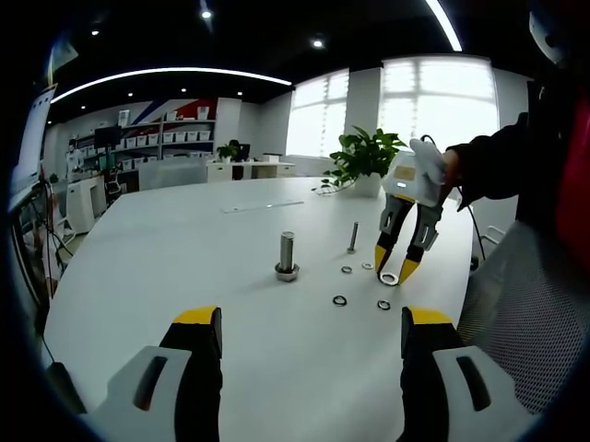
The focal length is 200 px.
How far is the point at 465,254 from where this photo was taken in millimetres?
391

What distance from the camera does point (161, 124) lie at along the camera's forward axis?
3.758 metres

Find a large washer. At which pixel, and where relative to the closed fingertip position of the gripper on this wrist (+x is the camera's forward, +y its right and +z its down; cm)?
(389, 276), offset (17.8, 13.2, 2.6)

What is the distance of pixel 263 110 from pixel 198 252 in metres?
6.339

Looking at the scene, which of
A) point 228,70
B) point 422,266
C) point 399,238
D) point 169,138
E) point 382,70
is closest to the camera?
point 422,266

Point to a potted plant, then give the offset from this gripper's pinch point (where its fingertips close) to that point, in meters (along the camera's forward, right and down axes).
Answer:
(365,161), offset (0.783, 0.285, -0.375)

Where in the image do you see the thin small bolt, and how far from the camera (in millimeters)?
(353, 238), 356 millimeters

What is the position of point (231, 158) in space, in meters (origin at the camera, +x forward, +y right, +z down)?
(3.384, -1.437, -1.277)

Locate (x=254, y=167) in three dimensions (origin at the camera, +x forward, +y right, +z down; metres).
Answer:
(3.979, -1.125, -1.262)

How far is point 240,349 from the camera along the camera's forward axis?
0.151 metres

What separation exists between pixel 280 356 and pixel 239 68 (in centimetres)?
512.5

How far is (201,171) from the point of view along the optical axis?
1.052 metres

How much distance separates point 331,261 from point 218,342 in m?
0.266

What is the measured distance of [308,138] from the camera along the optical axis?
154.68 inches

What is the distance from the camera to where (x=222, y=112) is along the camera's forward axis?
4863mm

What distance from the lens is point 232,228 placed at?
0.424 metres

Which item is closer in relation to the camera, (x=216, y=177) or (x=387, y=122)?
(x=387, y=122)

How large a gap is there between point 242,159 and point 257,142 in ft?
7.840

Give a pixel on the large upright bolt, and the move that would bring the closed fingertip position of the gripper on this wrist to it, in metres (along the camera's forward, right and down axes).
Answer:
[287,257], offset (0.144, -0.030, -0.016)

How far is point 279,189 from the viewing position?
942 mm

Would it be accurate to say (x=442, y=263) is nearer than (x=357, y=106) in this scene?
Yes
